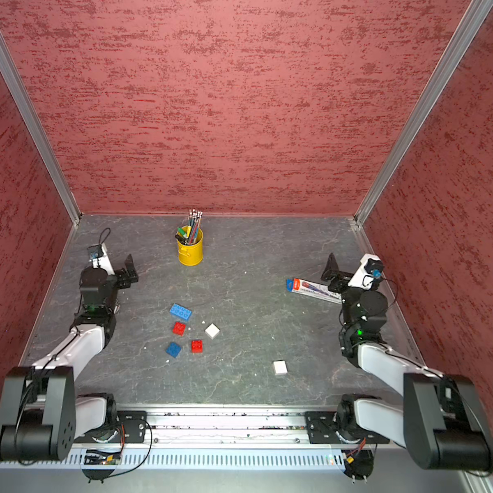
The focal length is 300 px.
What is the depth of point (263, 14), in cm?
72.9
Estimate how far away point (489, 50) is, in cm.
71.2
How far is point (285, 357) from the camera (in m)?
0.878
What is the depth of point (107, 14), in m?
0.729
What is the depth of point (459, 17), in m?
0.745
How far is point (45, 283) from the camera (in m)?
1.051
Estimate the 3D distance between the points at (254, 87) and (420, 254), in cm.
72.3
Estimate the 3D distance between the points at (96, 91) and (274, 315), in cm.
87.4
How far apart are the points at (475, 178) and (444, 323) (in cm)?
40.0
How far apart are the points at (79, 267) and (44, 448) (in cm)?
73.1
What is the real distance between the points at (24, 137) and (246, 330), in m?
0.918
